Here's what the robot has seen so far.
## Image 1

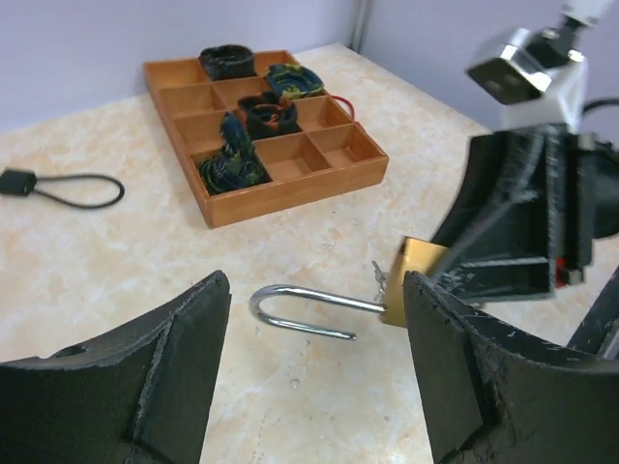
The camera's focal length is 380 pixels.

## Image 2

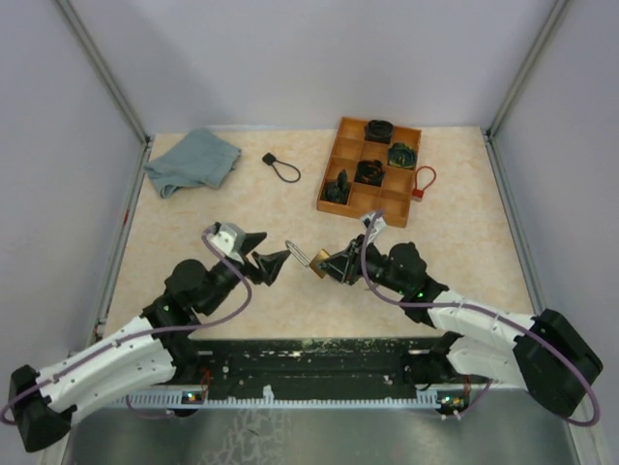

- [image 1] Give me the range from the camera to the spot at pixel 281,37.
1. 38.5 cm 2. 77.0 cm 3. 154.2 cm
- 2. 77.0 cm
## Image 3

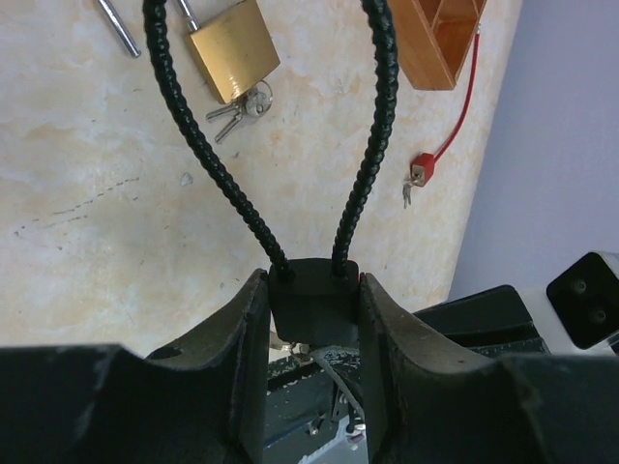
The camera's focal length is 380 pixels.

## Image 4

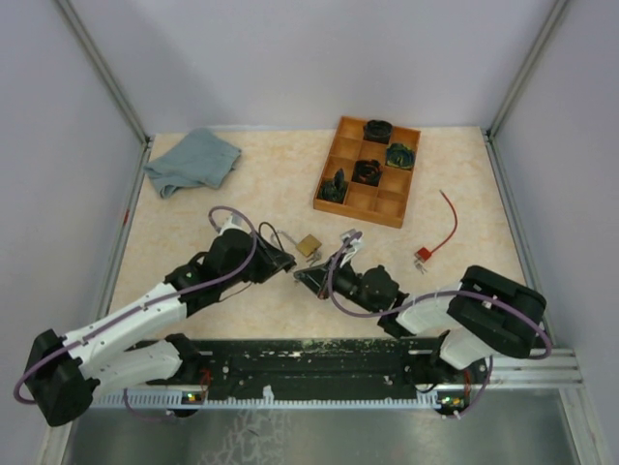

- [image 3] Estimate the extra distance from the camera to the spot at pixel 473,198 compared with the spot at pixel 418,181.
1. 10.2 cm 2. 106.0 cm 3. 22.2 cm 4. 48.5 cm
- 3. 22.2 cm
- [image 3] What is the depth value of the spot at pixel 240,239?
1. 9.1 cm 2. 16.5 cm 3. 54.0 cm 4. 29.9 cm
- 4. 29.9 cm
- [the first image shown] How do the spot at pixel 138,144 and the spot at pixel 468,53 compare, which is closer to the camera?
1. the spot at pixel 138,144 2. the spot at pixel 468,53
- 1. the spot at pixel 138,144
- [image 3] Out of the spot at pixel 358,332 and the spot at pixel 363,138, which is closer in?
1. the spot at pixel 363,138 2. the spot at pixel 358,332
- 2. the spot at pixel 358,332
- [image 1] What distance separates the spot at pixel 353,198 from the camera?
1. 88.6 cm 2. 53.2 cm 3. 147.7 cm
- 2. 53.2 cm
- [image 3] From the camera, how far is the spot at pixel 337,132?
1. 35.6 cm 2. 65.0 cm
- 1. 35.6 cm
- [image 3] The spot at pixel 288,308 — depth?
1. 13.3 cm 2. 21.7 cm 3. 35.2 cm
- 1. 13.3 cm
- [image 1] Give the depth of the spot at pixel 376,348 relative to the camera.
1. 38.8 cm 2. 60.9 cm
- 1. 38.8 cm
